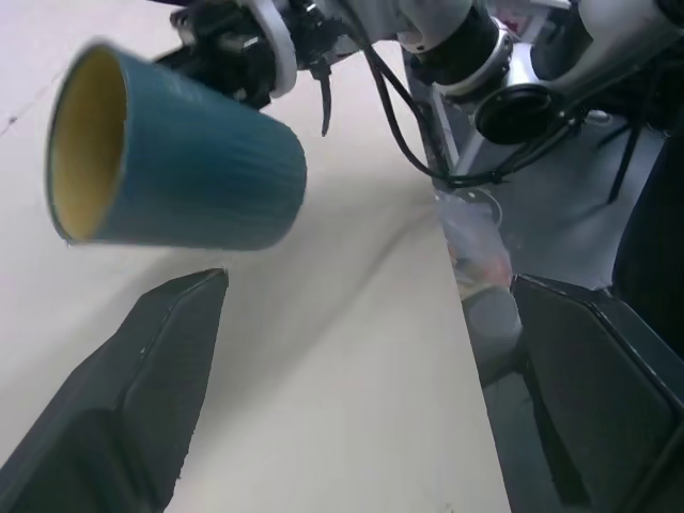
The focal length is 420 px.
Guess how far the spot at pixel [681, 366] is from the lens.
It's roughly 6.2cm from the lens.
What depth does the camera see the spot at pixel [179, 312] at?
Estimated at 7.3cm.
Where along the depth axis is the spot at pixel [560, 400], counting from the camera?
Estimated at 8.0cm.
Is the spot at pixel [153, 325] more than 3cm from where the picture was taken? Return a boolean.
true
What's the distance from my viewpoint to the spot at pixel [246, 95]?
Looks like 21.8cm.
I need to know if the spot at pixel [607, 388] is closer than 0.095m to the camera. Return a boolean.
true
